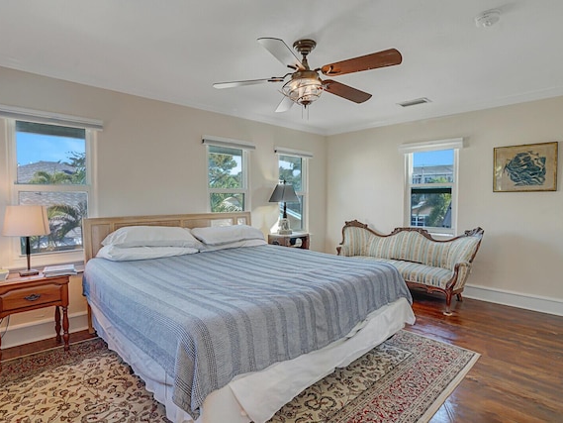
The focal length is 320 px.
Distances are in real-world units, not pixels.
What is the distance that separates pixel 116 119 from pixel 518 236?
4.81 metres

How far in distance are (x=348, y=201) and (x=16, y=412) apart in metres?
4.80

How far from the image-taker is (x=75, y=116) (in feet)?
9.91

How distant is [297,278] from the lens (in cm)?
227

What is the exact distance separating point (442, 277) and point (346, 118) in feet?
8.52

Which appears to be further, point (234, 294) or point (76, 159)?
point (76, 159)

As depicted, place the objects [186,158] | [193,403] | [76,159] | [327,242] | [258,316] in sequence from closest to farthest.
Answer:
1. [193,403]
2. [258,316]
3. [76,159]
4. [186,158]
5. [327,242]

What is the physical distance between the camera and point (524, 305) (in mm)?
3869

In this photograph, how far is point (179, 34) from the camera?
2.30m

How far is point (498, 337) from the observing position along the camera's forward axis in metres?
3.04

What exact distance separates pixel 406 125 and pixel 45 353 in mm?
5076

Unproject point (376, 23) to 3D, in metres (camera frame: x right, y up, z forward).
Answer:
(0.65, 1.29, 2.21)

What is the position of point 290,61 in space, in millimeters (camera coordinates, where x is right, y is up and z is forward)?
(70, 1231, 2621)

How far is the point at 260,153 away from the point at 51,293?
10.2ft

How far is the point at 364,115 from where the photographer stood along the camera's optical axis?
15.5 feet

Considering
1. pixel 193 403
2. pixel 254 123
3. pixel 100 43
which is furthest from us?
pixel 254 123

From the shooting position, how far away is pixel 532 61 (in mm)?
2915

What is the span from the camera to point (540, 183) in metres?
3.74

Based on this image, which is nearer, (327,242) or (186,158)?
(186,158)

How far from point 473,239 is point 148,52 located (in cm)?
399

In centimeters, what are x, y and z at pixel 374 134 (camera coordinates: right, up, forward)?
(149, 124, 516)

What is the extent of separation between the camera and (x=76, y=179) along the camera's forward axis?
3.12 meters

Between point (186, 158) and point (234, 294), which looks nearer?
point (234, 294)
